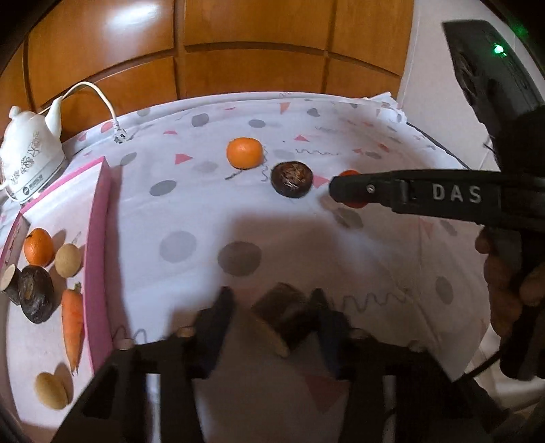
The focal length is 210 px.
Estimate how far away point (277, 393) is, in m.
0.088
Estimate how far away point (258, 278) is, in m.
0.134
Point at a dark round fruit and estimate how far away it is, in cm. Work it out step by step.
Position in the image: (290, 177)
Endpoints: (270, 179), (312, 179)
Size in the image = 312 - 270 = 42 px
Actual size ≈ 3.9 cm
Distance = focal length × actual size / size in the image = 210 × 3.9 / 42 = 19.5 cm
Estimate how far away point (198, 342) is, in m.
0.071
